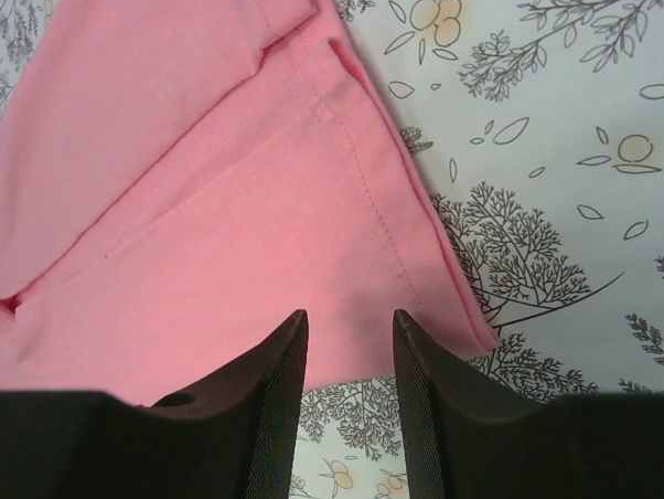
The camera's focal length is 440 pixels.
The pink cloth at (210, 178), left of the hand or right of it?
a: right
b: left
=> b
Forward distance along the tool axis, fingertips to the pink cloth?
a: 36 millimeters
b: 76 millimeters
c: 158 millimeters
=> b
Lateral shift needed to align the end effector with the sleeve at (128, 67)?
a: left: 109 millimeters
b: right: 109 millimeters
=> a
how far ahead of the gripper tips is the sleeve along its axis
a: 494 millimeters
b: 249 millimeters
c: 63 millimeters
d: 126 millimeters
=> d
